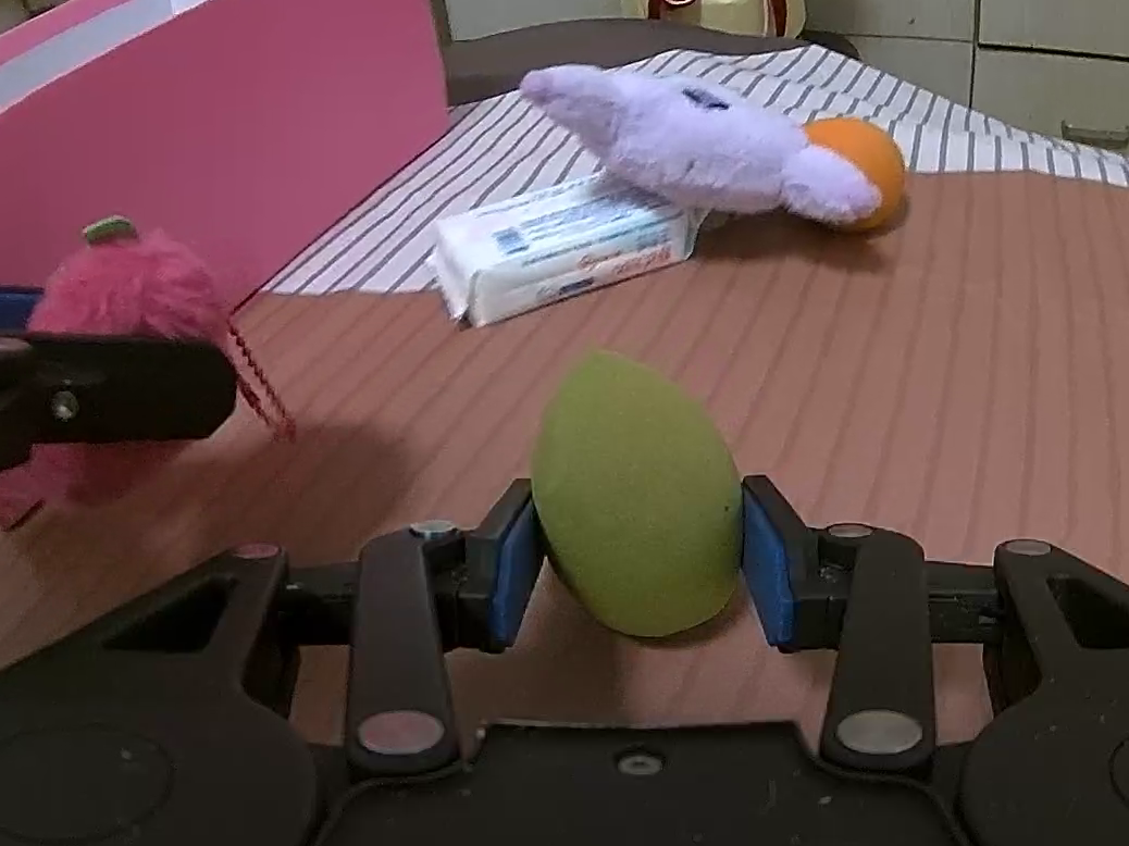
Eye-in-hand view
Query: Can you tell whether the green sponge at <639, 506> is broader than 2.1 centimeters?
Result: Yes
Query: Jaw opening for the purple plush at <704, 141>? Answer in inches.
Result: The purple plush at <704, 141> measures 1.6 inches across.
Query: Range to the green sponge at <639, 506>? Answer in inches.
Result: From the viewpoint of this photo, the green sponge at <639, 506> is 5.0 inches away.
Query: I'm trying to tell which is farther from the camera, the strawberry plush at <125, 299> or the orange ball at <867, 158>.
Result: Measured from the camera, the farther of the strawberry plush at <125, 299> and the orange ball at <867, 158> is the orange ball.
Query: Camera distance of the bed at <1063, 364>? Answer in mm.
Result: The bed at <1063, 364> is at a depth of 222 millimeters.
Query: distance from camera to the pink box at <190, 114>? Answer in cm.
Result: The pink box at <190, 114> is at a depth of 24.3 centimeters.
